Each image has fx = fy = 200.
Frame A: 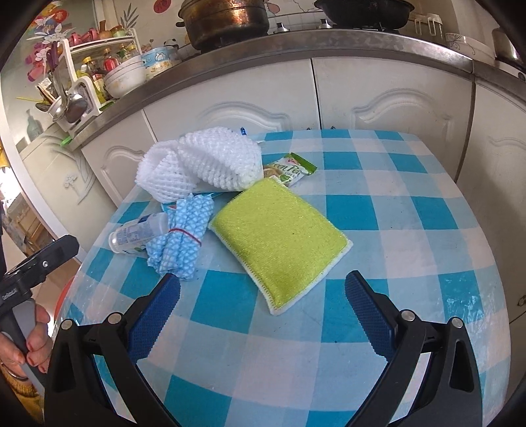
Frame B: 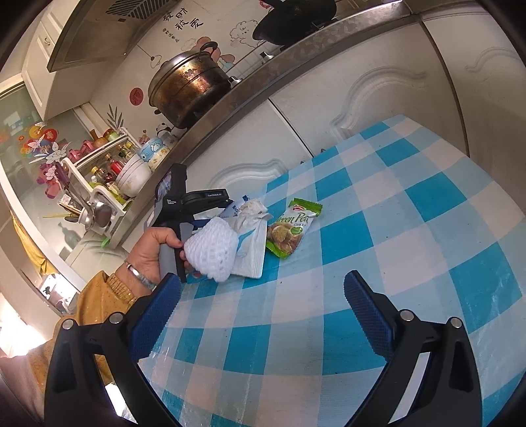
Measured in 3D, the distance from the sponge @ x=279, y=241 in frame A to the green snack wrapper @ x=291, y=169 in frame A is 0.116 metres.
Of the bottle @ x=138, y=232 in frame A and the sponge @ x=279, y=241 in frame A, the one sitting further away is the bottle.
